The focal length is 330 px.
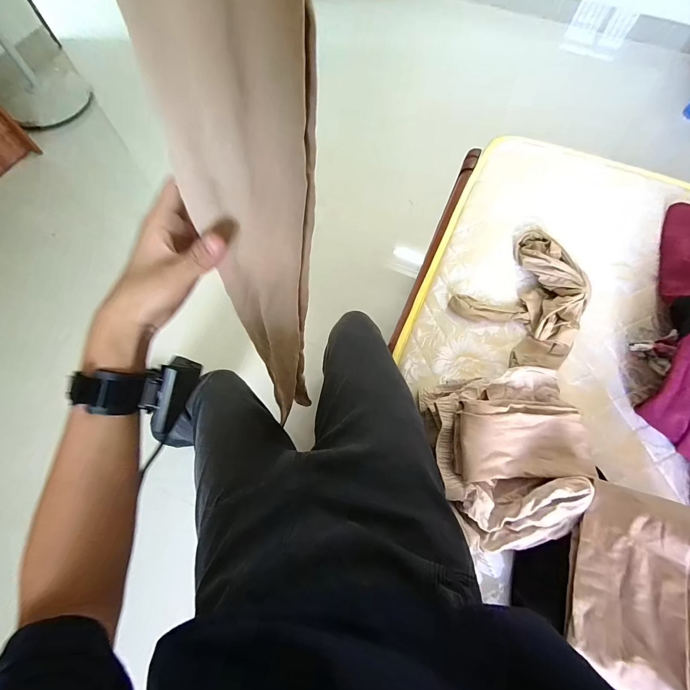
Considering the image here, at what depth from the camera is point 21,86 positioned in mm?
1416

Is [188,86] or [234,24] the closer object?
[234,24]

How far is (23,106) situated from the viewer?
1443 millimetres

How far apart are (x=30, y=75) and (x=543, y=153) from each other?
210.2 cm

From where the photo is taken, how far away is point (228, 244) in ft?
0.911

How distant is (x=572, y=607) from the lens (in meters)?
0.389

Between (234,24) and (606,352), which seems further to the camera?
(606,352)

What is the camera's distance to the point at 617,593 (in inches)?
15.09

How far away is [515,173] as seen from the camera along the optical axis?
817mm

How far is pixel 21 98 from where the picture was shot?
142.9 centimetres

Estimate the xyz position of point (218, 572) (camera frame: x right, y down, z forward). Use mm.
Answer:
(-151, 272, 392)

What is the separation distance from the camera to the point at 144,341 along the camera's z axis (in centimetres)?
29.4

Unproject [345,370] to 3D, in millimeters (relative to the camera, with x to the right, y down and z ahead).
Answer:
(1, 41, 537)

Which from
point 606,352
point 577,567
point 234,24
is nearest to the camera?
point 234,24

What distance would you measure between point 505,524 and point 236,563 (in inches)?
14.23

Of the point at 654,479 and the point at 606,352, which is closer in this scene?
the point at 654,479

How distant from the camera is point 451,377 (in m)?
0.595

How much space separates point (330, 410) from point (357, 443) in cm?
7.8

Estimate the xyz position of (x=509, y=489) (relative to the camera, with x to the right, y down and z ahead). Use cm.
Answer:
(24.7, 21.7, 49.1)

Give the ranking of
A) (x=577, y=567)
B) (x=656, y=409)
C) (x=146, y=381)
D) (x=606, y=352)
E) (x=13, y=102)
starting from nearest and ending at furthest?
(x=146, y=381)
(x=577, y=567)
(x=656, y=409)
(x=606, y=352)
(x=13, y=102)

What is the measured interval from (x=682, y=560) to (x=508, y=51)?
2179 millimetres

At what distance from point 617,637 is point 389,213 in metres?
1.905

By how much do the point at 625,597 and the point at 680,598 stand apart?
2.00 inches
